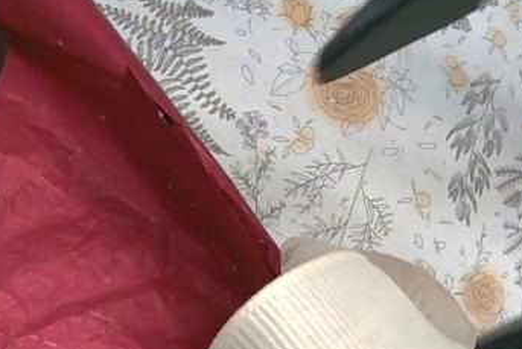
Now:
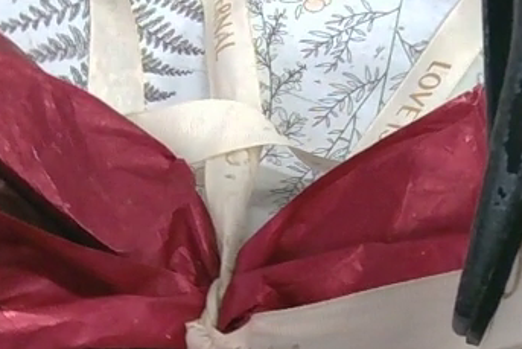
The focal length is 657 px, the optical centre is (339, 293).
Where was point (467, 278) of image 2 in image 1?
moved
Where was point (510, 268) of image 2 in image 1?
moved
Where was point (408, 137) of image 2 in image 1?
hidden
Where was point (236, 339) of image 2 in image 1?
out of view
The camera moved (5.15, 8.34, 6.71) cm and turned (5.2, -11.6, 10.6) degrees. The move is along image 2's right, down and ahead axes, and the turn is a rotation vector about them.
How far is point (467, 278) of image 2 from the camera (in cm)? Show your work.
Same point in image 1: it moved, so can't triangulate
Depth ~ 9.1 cm
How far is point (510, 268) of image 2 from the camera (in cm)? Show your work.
Same point in image 1: it moved, so can't triangulate
Depth ~ 8.7 cm
